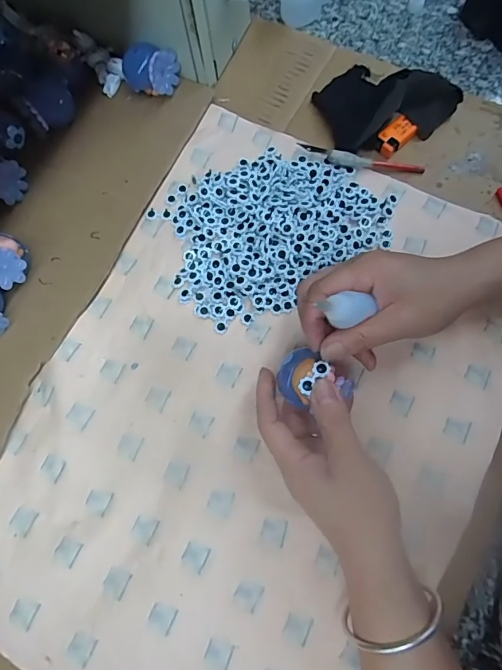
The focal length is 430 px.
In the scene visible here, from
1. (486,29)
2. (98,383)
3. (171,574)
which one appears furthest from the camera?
(486,29)

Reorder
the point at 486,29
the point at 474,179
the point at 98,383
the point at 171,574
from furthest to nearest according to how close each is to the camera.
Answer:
the point at 486,29, the point at 474,179, the point at 98,383, the point at 171,574

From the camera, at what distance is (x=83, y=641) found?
30.4 centimetres

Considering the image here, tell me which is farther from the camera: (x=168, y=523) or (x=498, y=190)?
(x=498, y=190)

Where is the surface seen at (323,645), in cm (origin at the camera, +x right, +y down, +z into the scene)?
(5.0, 21.5, 29.6)

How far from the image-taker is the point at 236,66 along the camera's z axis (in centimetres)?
44.5

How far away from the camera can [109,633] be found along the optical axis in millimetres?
303

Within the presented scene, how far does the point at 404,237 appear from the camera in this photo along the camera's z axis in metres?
0.383

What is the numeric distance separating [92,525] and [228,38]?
0.469 metres

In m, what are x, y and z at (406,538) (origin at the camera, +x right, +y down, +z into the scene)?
(0.113, 0.148, 0.309)

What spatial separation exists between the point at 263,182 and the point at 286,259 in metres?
0.081

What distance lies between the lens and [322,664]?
0.291 m

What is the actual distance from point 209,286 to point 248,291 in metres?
0.035

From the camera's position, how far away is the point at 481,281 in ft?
0.912

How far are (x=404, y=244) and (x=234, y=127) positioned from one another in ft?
0.667

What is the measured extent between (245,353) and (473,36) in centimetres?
41.1

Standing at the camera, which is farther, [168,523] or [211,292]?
[211,292]

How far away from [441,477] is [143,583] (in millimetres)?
235

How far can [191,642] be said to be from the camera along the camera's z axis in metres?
0.297

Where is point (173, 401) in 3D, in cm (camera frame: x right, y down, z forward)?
(-6.3, 5.5, 35.0)

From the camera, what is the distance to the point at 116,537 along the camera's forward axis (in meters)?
0.323

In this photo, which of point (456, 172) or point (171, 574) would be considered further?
point (456, 172)

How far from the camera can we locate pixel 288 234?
1.218 ft
